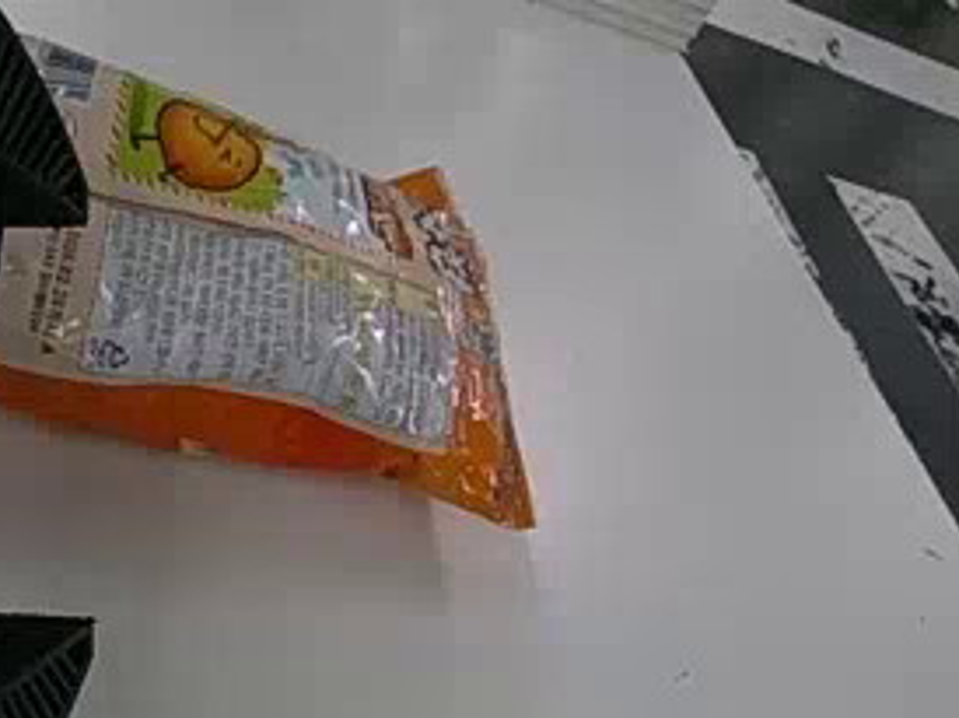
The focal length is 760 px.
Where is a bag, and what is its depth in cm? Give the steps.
Pixel: (264, 316)
Edges: (138, 442), (187, 95)
Apparent size = √((187 − 138)² + (442 − 95)²) = 350 px
Actual size ≈ 11.0 cm
Distance = focal length × actual size / apparent size = 760 × 11.0 / 350 = 23.9 cm
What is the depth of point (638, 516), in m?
0.316
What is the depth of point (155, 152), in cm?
22.6
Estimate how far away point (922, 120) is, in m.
3.192
